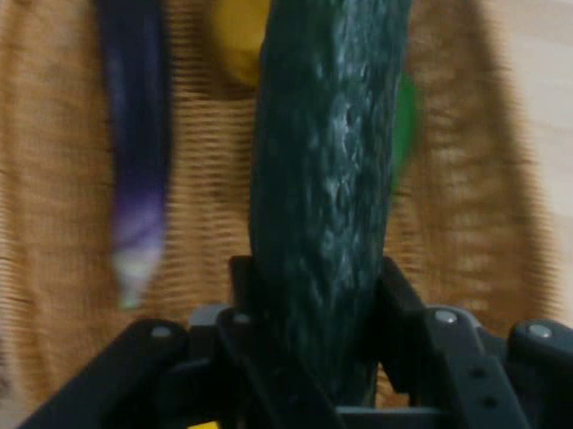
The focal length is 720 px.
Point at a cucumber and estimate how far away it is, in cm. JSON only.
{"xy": [333, 46], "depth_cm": 15.2}
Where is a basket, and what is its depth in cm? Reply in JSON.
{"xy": [468, 228], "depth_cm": 37.2}
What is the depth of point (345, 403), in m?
0.154
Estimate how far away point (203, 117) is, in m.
0.427
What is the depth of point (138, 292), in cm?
40.7
